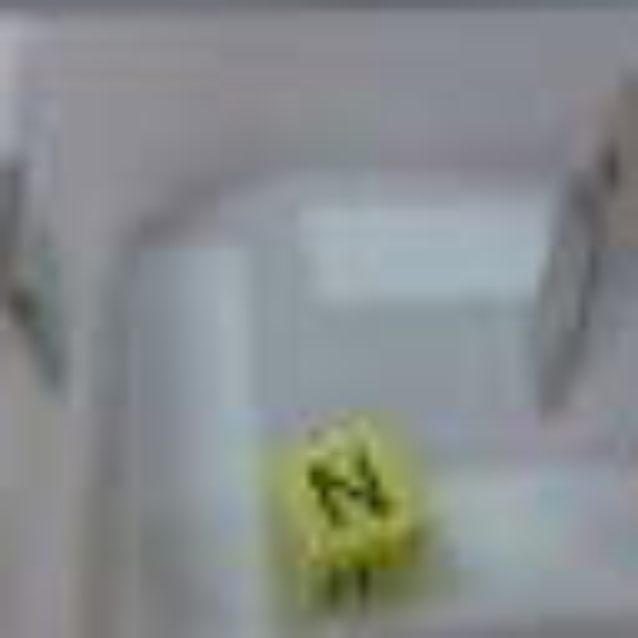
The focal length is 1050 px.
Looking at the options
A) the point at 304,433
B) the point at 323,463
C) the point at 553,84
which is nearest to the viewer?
the point at 323,463

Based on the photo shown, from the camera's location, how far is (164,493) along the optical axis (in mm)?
319

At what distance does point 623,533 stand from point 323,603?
0.323 feet

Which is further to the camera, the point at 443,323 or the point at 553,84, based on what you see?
the point at 553,84

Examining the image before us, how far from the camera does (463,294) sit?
1.267ft

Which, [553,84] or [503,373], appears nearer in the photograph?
[503,373]

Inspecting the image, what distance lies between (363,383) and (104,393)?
86 millimetres

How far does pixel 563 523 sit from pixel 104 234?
186mm

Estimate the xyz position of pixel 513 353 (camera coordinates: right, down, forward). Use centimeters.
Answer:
(6.8, 1.2, 36.8)

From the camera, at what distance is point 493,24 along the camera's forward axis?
1.305 feet

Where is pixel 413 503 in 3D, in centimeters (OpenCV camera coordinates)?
(2.6, 5.0, 28.1)

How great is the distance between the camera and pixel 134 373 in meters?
0.349

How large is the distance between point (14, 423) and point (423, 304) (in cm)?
18.1

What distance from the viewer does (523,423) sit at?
0.347 m

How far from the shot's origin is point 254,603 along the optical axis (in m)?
0.296

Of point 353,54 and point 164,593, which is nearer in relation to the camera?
point 164,593

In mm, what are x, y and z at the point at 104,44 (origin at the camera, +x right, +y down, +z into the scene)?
(-70, -90, 350)

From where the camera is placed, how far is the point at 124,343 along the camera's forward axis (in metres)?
0.358

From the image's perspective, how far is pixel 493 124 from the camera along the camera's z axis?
42.4cm

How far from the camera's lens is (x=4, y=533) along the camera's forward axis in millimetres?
223

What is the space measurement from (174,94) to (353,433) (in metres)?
0.155

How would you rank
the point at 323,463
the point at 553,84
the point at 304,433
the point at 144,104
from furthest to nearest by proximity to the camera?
the point at 553,84 → the point at 144,104 → the point at 304,433 → the point at 323,463

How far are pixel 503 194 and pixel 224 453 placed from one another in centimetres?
17.0
